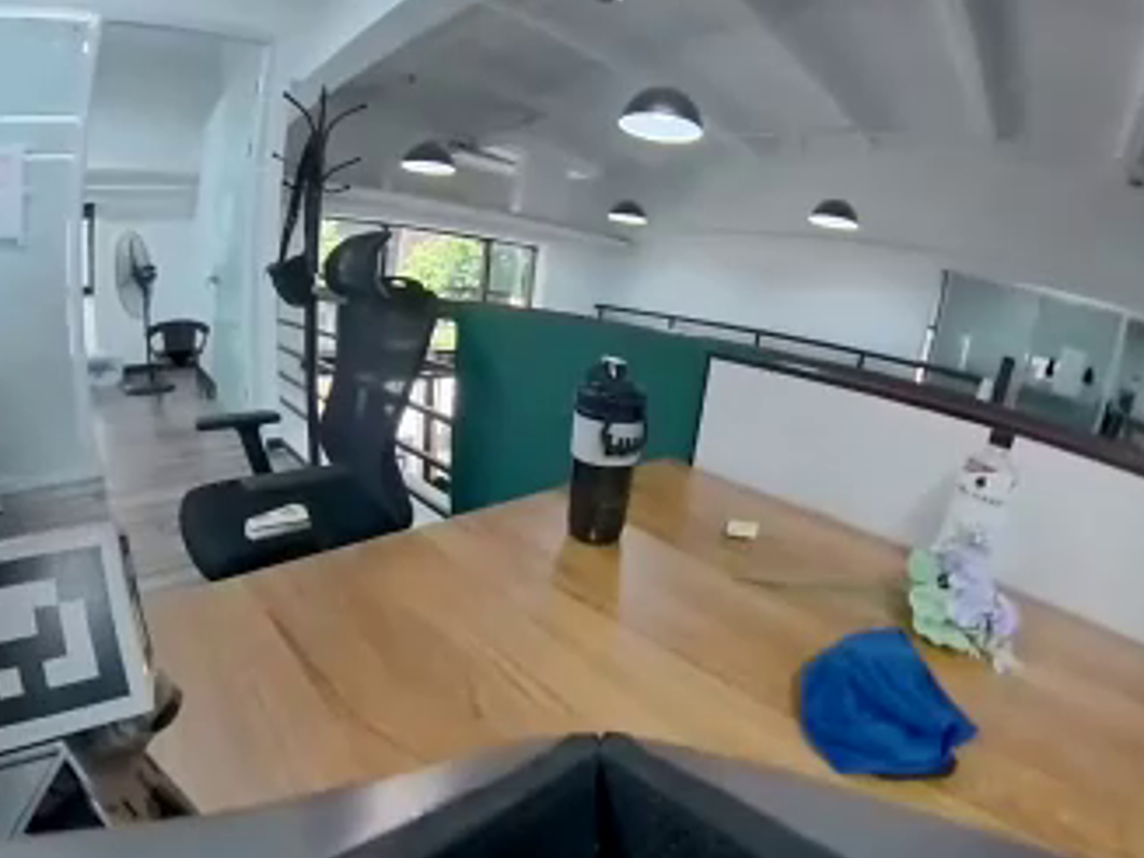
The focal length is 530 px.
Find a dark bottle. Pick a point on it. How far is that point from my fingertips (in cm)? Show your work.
Where the fingertips would meet: at (566, 736), depth ≈ 10.7 cm
Dark bottle: at (610, 404), depth ≈ 55.9 cm
Ahead = object depth - fingertip depth = 55.9 - 10.7 = 45.2 cm
Right of the fingertips ≈ 1.8 cm
Down from the fingertips ≈ -14.2 cm
Straight-line distance = sqrt(ahead^2 + right^2 + down^2) = sqrt(45.2^2 + 1.8^2 + (-14.2)^2) = 47.4 cm
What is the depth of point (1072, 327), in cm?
388.5
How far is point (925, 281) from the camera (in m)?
4.688
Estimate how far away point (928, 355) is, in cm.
483.0
